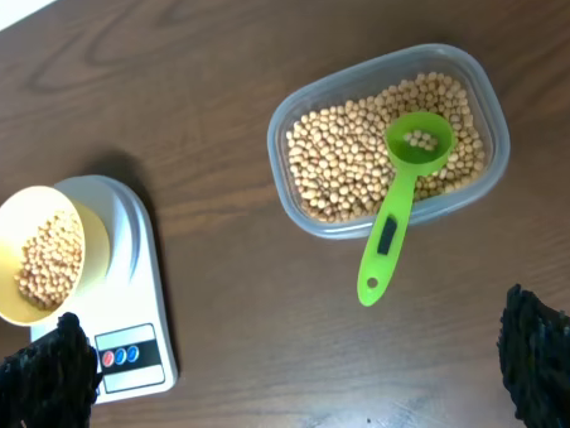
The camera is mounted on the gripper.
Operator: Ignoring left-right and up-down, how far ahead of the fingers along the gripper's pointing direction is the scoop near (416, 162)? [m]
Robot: 0.198
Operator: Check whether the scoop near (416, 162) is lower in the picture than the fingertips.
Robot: no
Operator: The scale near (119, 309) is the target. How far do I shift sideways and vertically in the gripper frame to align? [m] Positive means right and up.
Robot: -0.157, -0.186
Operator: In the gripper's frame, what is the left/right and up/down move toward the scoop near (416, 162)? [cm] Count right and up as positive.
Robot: +9.2, -2.4
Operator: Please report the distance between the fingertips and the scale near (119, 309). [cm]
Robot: 33.8
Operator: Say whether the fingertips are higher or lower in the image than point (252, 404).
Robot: higher
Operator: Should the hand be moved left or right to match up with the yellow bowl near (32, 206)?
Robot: left
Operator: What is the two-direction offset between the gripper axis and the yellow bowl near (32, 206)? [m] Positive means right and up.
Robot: -0.237, -0.094
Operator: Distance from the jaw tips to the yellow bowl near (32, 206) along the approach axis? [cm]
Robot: 27.0
